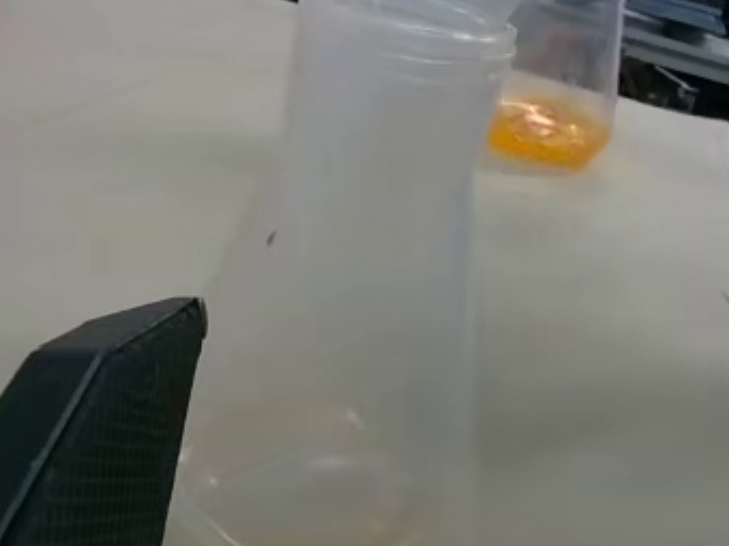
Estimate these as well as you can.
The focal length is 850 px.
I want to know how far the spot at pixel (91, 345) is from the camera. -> 8.0 centimetres
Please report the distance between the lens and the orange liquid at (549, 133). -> 46.3 centimetres
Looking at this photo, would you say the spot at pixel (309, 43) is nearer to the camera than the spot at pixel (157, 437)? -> no
